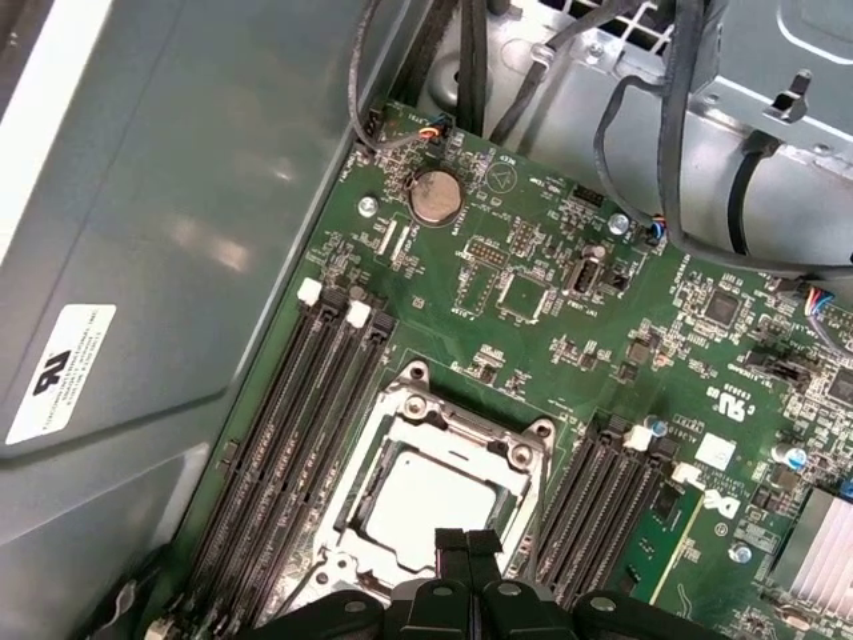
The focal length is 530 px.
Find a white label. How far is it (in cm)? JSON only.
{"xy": [45, 410], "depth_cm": 10.7}
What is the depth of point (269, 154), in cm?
15.3
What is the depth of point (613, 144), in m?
0.22
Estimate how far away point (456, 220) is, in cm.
21.2
